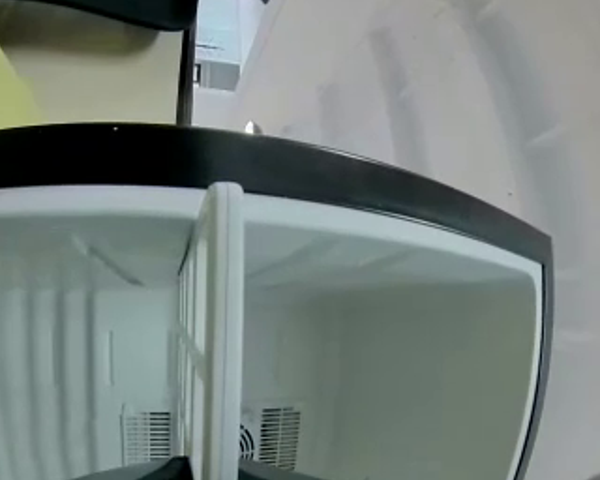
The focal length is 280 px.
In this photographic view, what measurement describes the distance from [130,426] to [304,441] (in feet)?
0.664

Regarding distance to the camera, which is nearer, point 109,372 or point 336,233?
point 336,233

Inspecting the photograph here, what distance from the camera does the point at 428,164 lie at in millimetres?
2917

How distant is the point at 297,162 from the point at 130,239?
0.232 feet

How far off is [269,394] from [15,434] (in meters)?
0.276

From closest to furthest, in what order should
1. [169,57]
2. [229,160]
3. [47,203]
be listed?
[47,203], [229,160], [169,57]

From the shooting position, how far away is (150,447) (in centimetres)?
20.6

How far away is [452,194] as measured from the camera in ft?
0.432

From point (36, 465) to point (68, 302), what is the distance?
18.0cm

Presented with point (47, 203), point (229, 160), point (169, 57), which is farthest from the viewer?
point (169, 57)

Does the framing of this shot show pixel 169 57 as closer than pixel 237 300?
No

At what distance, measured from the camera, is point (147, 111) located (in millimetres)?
459

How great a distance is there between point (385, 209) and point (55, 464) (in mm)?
349

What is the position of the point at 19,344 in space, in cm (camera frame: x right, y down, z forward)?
(-26.0, 8.5, 16.6)

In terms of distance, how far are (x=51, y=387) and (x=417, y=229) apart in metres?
0.316

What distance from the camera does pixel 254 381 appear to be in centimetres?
27.1

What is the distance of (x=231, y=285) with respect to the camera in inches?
2.90

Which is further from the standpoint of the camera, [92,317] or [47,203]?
[92,317]

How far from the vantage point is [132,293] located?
23.5 cm

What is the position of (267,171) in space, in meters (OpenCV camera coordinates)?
(-0.010, -0.021, 0.091)

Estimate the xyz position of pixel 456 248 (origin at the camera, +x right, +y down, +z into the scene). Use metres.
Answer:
(0.069, 0.001, 0.129)

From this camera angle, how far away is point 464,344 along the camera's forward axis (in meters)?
0.192

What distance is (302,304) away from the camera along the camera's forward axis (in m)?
0.316
